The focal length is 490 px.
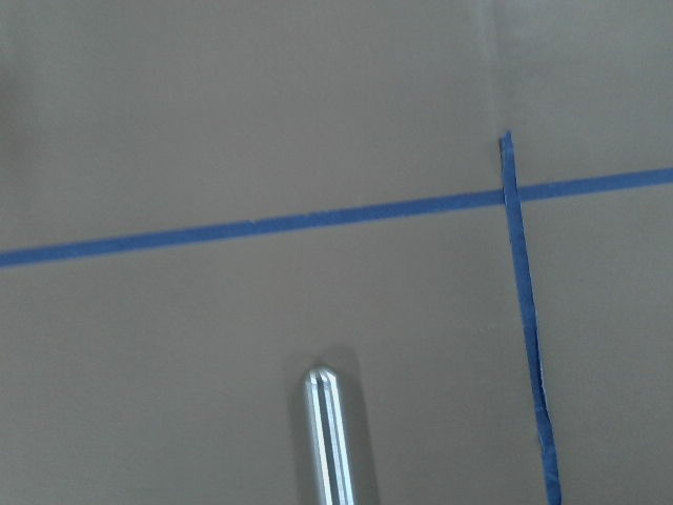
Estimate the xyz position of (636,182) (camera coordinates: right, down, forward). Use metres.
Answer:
(0.194, -0.047, 0.316)

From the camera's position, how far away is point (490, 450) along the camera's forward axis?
309 mm

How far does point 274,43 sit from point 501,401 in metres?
0.269

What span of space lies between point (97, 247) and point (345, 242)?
0.513ft

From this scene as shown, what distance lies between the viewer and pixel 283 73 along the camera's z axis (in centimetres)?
31.2

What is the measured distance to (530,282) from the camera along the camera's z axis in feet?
1.026

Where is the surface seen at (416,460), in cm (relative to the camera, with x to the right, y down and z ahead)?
(5.0, 12.9, 30.8)

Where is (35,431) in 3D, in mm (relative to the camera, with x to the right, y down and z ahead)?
(-188, 110, 304)

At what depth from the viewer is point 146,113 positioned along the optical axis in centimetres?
31.0

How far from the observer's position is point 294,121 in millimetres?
312

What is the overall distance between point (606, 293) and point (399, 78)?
0.191 metres

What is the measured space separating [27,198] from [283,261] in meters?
0.166

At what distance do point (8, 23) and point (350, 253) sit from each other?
10.35 inches

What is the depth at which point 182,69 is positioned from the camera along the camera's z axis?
0.311m

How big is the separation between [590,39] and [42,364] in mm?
407

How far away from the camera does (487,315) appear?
31.2 centimetres

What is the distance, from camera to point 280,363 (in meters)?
0.308

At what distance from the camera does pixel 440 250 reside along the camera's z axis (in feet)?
1.025
